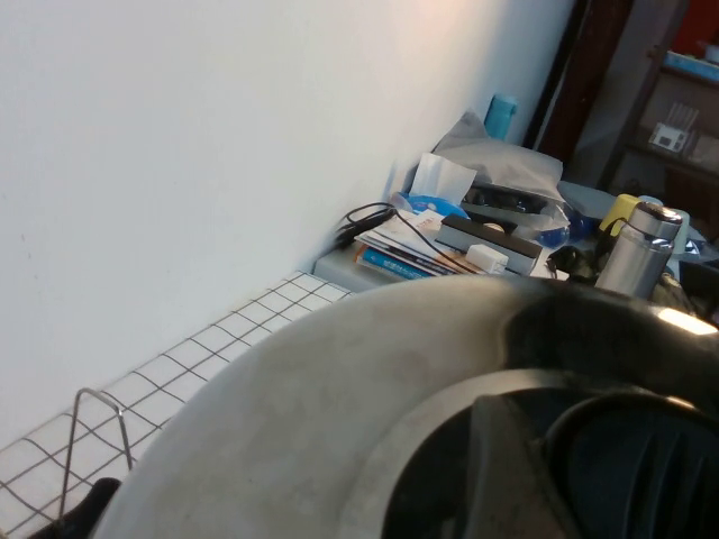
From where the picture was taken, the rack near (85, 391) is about 68.7 cm away.
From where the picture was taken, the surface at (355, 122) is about 105.3 cm away.
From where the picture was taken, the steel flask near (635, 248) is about 97.7 cm away.
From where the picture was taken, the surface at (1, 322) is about 54.2 cm away.
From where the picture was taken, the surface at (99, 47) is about 52.4 cm away.
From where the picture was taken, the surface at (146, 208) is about 65.7 cm away.
